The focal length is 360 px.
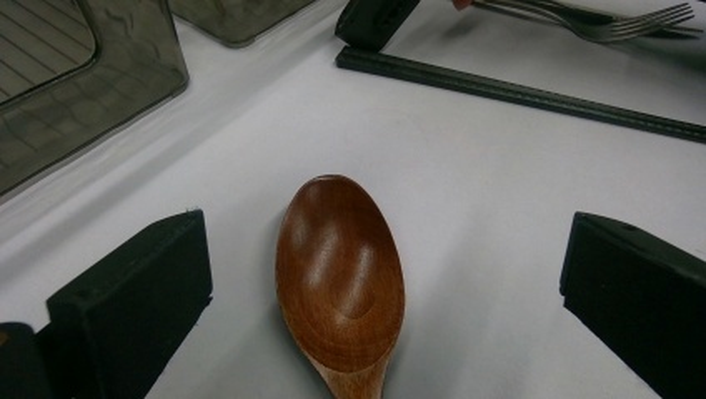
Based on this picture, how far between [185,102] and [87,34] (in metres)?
0.049

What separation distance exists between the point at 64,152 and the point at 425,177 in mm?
149

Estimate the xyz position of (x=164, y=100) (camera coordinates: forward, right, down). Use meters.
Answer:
(0.168, -0.088, -0.046)

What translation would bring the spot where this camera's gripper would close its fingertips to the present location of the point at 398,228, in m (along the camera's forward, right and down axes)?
(0.033, 0.008, 0.005)

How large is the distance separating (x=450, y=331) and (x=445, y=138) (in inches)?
3.63

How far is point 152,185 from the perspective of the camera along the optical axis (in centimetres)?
14.5

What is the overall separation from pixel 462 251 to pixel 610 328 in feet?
0.225

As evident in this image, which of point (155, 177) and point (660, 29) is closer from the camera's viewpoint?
point (155, 177)

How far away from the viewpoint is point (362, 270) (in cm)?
12.5

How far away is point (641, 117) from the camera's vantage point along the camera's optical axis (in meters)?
0.195

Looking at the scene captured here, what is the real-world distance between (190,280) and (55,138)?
0.109 m

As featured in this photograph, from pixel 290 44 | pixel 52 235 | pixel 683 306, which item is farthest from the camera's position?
pixel 290 44

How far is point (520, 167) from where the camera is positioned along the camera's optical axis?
17.1 cm

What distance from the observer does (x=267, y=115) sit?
17.2cm

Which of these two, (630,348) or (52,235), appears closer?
(630,348)

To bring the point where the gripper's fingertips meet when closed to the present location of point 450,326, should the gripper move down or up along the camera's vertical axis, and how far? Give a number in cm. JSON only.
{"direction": "down", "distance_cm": 3.8}

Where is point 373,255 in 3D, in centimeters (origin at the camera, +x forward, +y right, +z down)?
(12.6, 0.8, 2.0)

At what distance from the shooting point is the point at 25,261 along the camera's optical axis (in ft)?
0.403

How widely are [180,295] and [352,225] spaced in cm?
6.8

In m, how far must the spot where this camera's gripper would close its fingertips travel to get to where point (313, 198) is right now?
0.030

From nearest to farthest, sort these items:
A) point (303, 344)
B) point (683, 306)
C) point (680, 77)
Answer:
point (683, 306) → point (303, 344) → point (680, 77)

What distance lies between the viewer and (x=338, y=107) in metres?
0.181

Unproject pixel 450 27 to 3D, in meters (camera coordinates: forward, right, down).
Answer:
(0.232, 0.064, -0.111)

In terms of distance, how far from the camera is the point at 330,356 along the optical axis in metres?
0.107

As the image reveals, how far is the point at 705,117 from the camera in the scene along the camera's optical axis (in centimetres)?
20.7

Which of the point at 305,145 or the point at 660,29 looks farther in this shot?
the point at 660,29

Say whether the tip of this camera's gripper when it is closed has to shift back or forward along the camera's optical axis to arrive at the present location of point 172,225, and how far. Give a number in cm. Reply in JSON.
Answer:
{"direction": "back", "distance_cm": 3.7}
